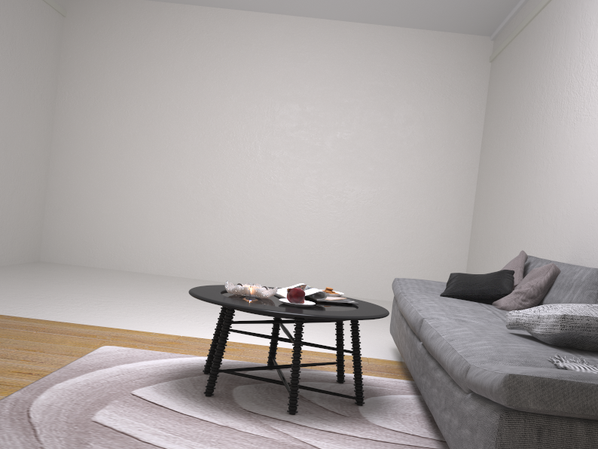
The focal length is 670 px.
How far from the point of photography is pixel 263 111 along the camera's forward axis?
795 centimetres

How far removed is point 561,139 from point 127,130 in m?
5.07

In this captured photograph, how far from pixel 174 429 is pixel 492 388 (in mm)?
1232

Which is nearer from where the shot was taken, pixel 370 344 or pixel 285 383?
pixel 285 383

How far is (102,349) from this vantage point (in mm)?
3599

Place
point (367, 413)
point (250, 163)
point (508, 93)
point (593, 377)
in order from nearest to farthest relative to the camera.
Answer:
point (593, 377) < point (367, 413) < point (508, 93) < point (250, 163)

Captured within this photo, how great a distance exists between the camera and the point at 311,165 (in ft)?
26.0

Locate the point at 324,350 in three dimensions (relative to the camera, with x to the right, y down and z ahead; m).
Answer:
(0.17, 0.83, 4.34)

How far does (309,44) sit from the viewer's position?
7917mm

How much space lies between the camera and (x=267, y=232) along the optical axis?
794 cm

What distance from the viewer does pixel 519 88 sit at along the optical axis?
20.9 ft

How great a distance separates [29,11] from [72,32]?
0.86m

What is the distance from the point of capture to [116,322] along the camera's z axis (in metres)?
4.55

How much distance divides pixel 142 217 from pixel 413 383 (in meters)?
5.19

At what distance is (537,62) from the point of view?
586 cm

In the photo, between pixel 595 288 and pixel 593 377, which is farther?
pixel 595 288

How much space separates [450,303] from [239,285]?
4.03 ft

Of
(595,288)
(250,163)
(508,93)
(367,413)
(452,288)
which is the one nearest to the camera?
(367,413)

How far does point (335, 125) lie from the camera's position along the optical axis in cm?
790

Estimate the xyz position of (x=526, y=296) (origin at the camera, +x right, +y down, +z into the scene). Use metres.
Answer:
(1.27, 0.40, 3.68)

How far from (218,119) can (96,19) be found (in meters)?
1.87

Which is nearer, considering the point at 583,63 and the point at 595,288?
the point at 595,288

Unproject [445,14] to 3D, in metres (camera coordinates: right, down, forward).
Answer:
(1.58, -2.26, 7.24)
